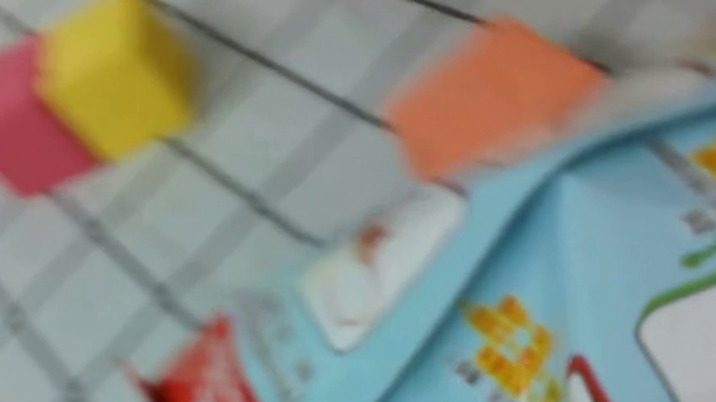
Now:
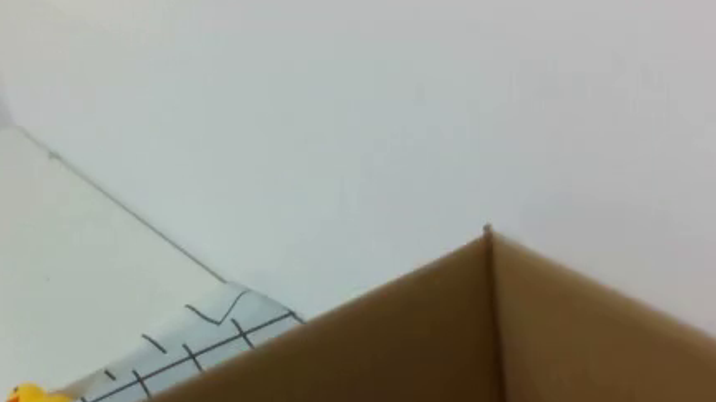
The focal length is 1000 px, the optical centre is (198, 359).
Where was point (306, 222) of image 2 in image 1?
out of view
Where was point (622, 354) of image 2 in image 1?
out of view
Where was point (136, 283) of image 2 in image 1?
out of view
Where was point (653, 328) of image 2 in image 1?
out of view
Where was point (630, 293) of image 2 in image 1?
out of view
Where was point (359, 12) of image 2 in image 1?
out of view
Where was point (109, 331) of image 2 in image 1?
out of view
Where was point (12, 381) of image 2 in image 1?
out of view
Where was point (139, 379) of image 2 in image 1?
out of view
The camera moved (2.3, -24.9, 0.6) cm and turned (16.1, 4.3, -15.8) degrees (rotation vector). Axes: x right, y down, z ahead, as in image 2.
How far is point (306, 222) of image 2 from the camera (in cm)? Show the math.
In image 1: out of view, so can't triangulate
Depth ≈ 63.6 cm
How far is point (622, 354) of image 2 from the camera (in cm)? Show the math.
In image 1: out of view, so can't triangulate
Depth ≈ 39.9 cm
